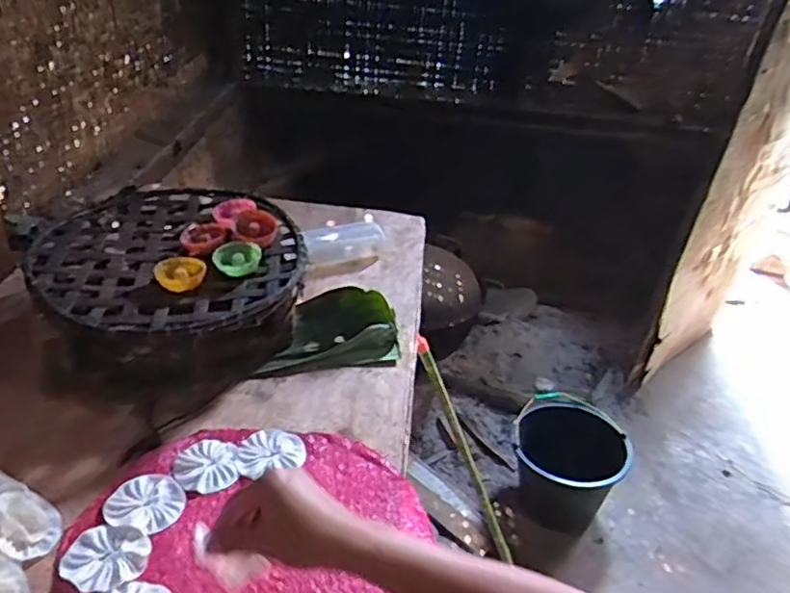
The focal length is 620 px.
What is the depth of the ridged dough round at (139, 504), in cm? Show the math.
Endpoints: (102, 505), (186, 505)
Real size ≈ 8.9 cm
Apparent size = 186 − 102 = 84 px
Distance from the camera = focal length × real size ÷ apparent size = 620 × 8.9 ÷ 84 = 65.7 cm
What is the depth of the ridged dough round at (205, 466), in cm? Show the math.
Endpoints: (171, 470), (238, 470)
Real size ≈ 7.6 cm
Apparent size = 238 − 171 = 67 px
Distance from the camera = focal length × real size ÷ apparent size = 620 × 7.6 ÷ 67 = 70.3 cm
